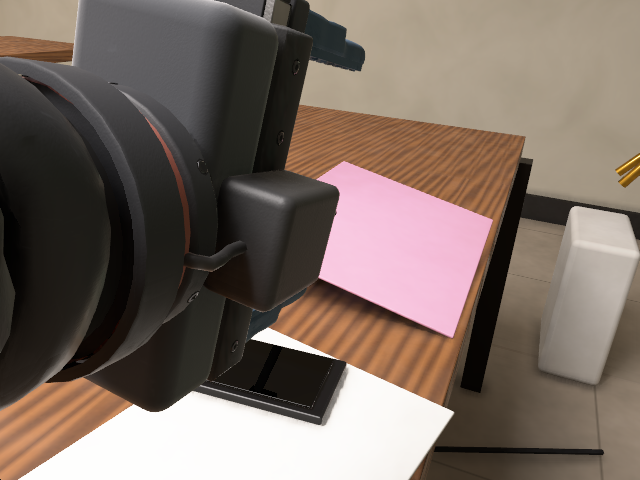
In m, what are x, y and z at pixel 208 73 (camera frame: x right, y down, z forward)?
(-0.026, -0.038, 0.127)

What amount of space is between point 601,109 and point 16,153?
3.080 meters

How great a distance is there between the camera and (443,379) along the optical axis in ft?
1.548

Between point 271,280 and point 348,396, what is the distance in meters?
0.323

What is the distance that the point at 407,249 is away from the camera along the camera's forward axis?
2.184ft

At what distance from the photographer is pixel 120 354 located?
11.5 cm

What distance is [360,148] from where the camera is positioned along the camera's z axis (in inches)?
46.47

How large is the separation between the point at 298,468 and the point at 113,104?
0.318 meters

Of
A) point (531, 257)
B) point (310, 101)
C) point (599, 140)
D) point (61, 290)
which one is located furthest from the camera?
point (310, 101)

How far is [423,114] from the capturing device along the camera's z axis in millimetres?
3070

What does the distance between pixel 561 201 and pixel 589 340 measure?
1.457m

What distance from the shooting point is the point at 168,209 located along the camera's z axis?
0.109 m

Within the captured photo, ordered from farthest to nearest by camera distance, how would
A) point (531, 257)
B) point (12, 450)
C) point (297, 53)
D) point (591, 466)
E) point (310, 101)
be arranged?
1. point (310, 101)
2. point (531, 257)
3. point (591, 466)
4. point (12, 450)
5. point (297, 53)

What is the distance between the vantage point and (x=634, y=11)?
8.324 feet

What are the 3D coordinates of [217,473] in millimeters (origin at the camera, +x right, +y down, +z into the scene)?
(-67, 153, 361)

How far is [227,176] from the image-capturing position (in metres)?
0.142

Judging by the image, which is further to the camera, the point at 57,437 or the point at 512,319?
the point at 512,319

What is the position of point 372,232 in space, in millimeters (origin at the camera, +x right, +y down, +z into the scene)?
(65, -9, 682)

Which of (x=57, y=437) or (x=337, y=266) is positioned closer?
(x=57, y=437)

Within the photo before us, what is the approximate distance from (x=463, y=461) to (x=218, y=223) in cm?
141.4

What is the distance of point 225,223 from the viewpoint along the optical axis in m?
0.141

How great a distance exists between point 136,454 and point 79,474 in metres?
0.036

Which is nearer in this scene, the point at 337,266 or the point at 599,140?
the point at 337,266
